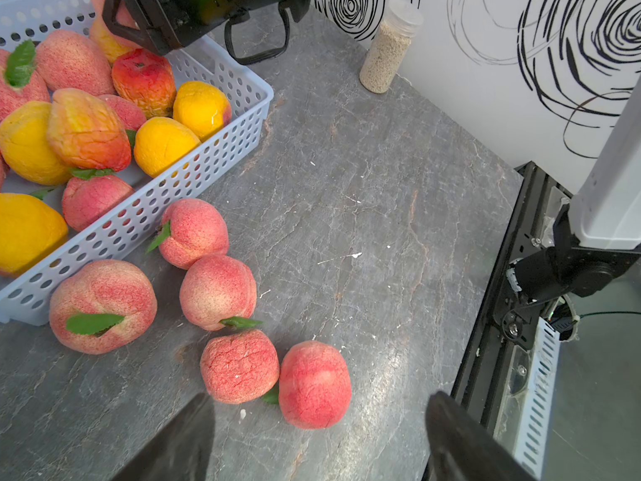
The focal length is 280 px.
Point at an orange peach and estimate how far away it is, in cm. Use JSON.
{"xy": [217, 290], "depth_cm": 24.6}
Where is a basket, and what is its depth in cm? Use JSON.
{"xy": [22, 20], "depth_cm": 30.6}
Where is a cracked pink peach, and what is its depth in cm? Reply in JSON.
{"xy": [240, 367], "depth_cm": 24.6}
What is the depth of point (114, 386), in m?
0.254
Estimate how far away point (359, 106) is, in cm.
52.3
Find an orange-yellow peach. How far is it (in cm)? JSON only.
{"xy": [86, 135], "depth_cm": 24.6}
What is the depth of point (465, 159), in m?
0.553
